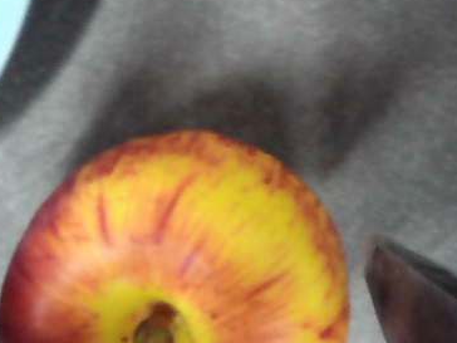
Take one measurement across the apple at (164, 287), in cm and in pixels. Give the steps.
True size ≈ 6.3 cm
Edge pixels: (3, 287), (347, 287)
Apparent size = 347 - 3 = 344 px
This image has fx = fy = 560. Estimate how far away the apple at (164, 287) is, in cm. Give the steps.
Distance = focal length × true size / apparent size = 560 × 6.3 / 344 = 10.3 cm
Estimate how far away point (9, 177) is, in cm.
16.1
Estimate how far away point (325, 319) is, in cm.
9.5
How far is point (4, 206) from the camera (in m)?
0.16
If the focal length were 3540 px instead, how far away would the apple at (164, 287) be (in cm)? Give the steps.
Distance = focal length × true size / apparent size = 3540 × 6.3 / 344 = 64.8 cm
